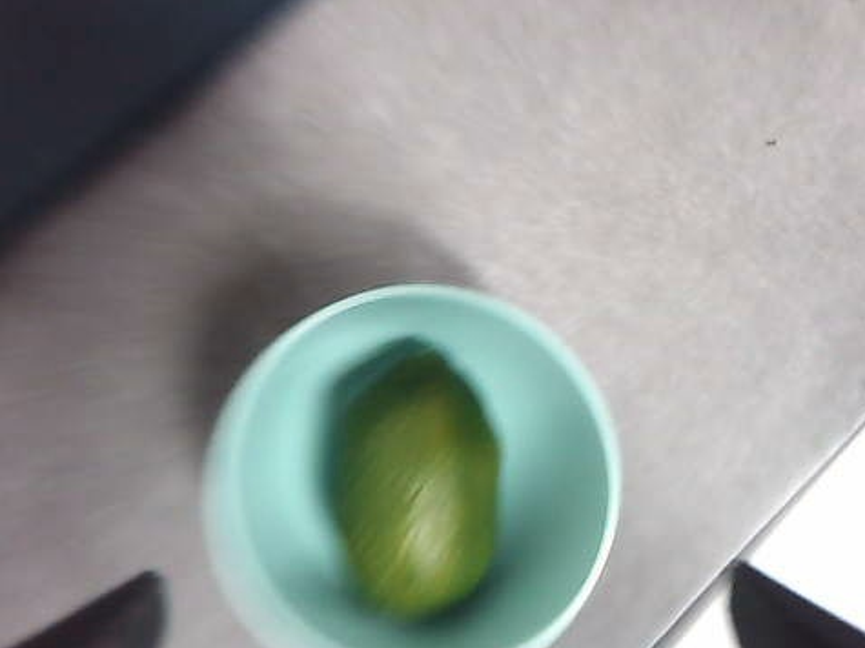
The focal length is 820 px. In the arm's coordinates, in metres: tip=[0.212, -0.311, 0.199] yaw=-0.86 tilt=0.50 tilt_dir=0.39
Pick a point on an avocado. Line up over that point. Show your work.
Avocado: pixel (417, 452)
Where the gripper would land: (379, 536)
Error right in the picture ≈ 0.012 m
Error up in the picture ≈ 0.026 m
Picture right, in the arm's axes = (cos(yaw), sin(yaw)) = (cos(-0.86), sin(-0.86)) = (0.652, -0.758)
Picture up, in the arm's axes = (-sin(yaw), cos(yaw)) = (0.758, 0.652)
Move = error right × picture right + error up × picture up = 0.012 × (0.652, -0.758) + 0.026 × (0.758, 0.652) = (0.028, 0.008) m
Target = tip + move = (0.212, -0.311) + (0.028, 0.008) = (0.240, -0.303) m
Length of the move = √(0.028² + 0.008²) = 0.029 m
Lined up before the move (within 0.02 m)? 0.029 ≥ 0.02, so no
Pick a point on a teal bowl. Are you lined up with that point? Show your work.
Teal bowl: pixel (283, 512)
Where the gripper would land: (379, 536)
Error right in the picture ≈ -0.030 m
Error up in the picture ≈ 0.007 m
Picture right, in the arm's axes = (cos(yaw), sin(yaw)) = (cos(-0.86), sin(-0.86)) = (0.652, -0.758)
Picture up, in the arm's axes = (-sin(yaw), cos(yaw)) = (0.758, 0.652)
Move = error right × picture right + error up × picture up = -0.030 × (0.652, -0.758) + 0.007 × (0.758, 0.652) = (-0.014, 0.027) m
Target = tip + move = (0.212, -0.311) + (-0.014, 0.027) = (0.198, -0.284) m
Length of the move = √((-0.014)² + 0.027²) = 0.030 m
Lined up (within 0.02 m)? 0.030 ≥ 0.02, so no
